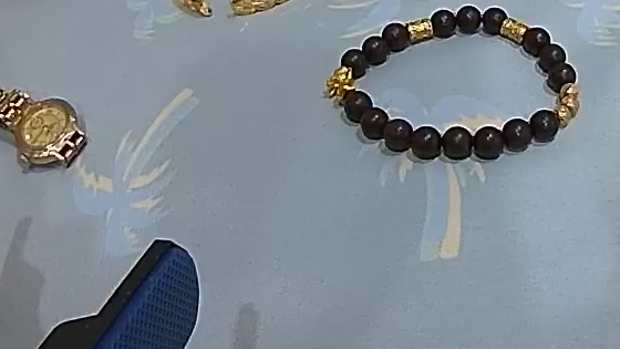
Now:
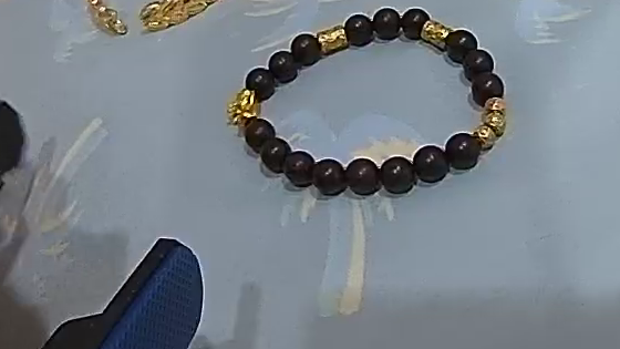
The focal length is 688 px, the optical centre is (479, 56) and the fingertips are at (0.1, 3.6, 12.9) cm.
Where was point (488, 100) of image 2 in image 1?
[563, 85]
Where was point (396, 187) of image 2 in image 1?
[486, 154]
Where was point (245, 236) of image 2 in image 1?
[344, 193]
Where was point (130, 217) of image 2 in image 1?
[224, 176]
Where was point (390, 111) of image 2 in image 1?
[474, 92]
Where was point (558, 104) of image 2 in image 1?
[618, 94]
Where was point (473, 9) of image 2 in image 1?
[543, 12]
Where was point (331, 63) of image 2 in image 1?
[418, 50]
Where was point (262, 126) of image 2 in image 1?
[361, 98]
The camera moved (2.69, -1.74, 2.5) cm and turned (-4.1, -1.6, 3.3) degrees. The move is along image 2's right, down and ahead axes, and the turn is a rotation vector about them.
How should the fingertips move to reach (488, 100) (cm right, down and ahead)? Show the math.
Match in image 1: (563, 85)
Lens distortion: small
Corrected for the turn = (563, 85) rotated by (4.1, 1.6, -3.3) degrees = (583, 30)
Shift in x = 583 − 488 = 95 px
Pixels from centre = 583 − 479 = 104 px
Depth = (focal length × move right − pixels from centre × move ahead) ÷ shift = (688 × 2.69 − 104 × 2.5) ÷ 95 = (1850.72 − 260) ÷ 95 = 1590.72 ÷ 95 = 16.7 cm
Right of the camera = (x − centre x) × depth ÷ focal length = (488 − 479) × 16.7 ÷ 688 = 0.2 cm
Down from the camera = (y − centre y) × depth ÷ focal length = (100 − 56) × 16.7 ÷ 688 = 1.1 cm
From the fingertips = (right, down, depth) − fingertips = (0.2, 1.1, 16.7) − (0.1, 3.6, 12.9) = (0.1, -2.5, 3.8) cm
Is that point where the fingertips would close? no
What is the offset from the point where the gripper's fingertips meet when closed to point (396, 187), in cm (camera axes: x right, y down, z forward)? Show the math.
Match in image 1: (486, 154)
Lens distortion: small
Corrected for the turn = (486, 154) rotated by (4.1, 1.6, -3.3) degrees = (509, 103)
Shift in x = 509 − 396 = 113 px
Pixels from centre = 509 − 479 = 30 px
Depth = (focal length × move right − pixels from centre × move ahead) ÷ shift = (688 × 2.69 − 30 × 2.5) ÷ 113 = (1850.72 − 75) ÷ 113 = 1775.72 ÷ 113 = 15.7 cm
Right of the camera = (x − centre x) × depth ÷ focal length = (396 − 479) × 15.7 ÷ 688 = -1.9 cm
Down from the camera = (y − centre y) × depth ÷ focal length = (187 − 56) × 15.7 ÷ 688 = 3.0 cm
From the fingertips = (right, down, depth) − fingertips = (-1.9, 3.0, 15.7) − (0.1, 3.6, 12.9) = (-2.0, -0.6, 2.8) cm
Is that point where the fingertips would close? no
